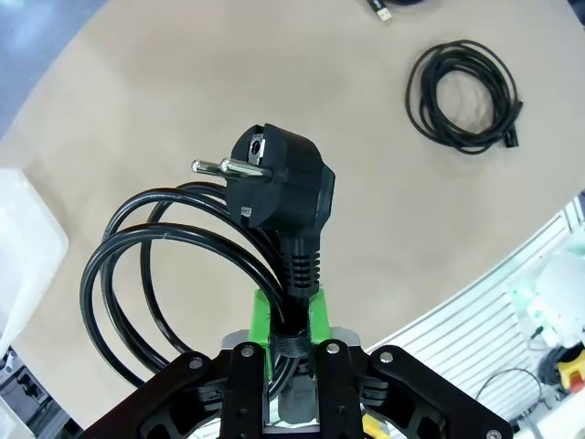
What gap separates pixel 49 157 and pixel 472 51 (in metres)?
0.580

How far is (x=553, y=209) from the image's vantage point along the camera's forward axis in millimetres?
354

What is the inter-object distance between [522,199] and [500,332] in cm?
34.9

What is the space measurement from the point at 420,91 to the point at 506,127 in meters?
0.113

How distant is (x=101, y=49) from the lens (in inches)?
13.70

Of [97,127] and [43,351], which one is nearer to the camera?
[97,127]

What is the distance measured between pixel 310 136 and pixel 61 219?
0.378 m

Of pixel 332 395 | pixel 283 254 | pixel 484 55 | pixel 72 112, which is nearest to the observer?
pixel 332 395

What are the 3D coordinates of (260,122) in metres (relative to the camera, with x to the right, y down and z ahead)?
(-0.034, -0.117, 0.361)

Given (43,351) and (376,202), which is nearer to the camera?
(376,202)

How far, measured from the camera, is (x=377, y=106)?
0.347 metres

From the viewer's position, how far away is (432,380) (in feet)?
0.291

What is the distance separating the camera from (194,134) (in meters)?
0.369

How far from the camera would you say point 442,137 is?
0.334m

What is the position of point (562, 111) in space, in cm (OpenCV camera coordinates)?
(36.9, -15.6, 32.1)

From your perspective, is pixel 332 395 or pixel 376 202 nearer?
pixel 332 395

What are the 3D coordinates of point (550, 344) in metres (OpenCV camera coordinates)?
(0.569, 0.260, 0.533)

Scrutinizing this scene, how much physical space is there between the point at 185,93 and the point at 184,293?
25.5cm

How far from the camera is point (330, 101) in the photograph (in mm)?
350

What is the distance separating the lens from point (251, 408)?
80 mm

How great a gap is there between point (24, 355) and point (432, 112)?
84.9 centimetres

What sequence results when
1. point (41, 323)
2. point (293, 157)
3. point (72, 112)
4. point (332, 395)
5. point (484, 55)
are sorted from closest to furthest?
1. point (332, 395)
2. point (293, 157)
3. point (484, 55)
4. point (72, 112)
5. point (41, 323)

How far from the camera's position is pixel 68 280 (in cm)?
43.7
